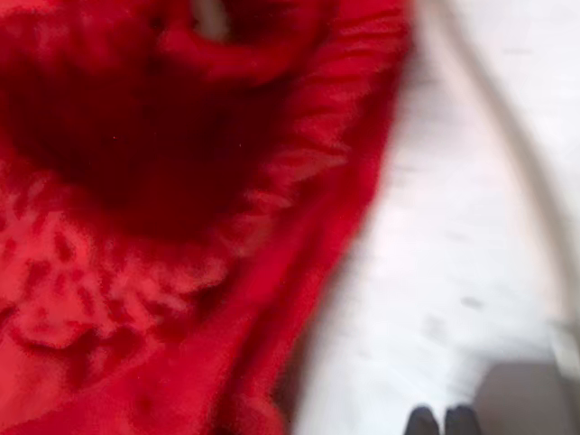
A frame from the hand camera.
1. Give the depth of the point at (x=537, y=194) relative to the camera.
8.9 centimeters
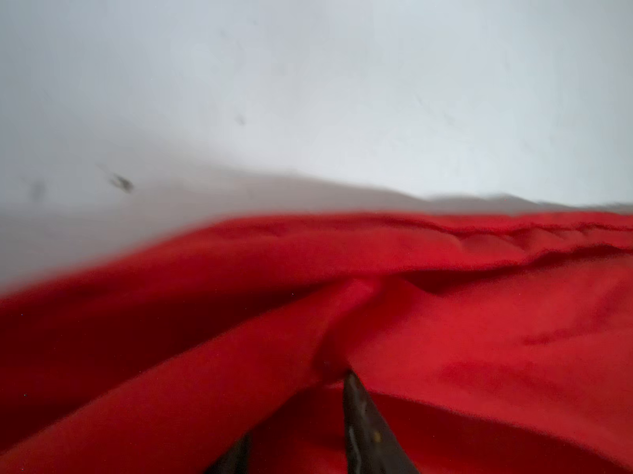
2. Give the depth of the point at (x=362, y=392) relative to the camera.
8.4 centimeters
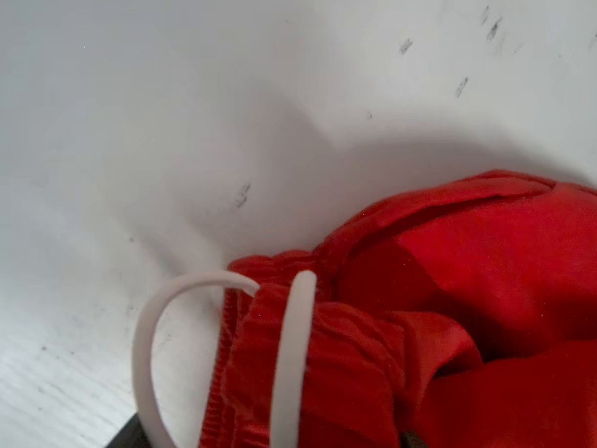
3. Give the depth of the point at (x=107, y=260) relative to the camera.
11.6 centimeters
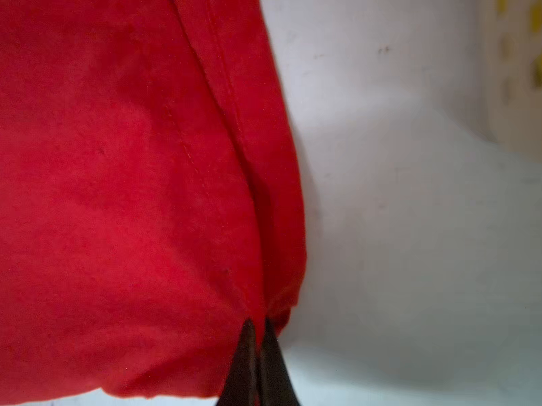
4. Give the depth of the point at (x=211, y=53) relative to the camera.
9.0 centimeters
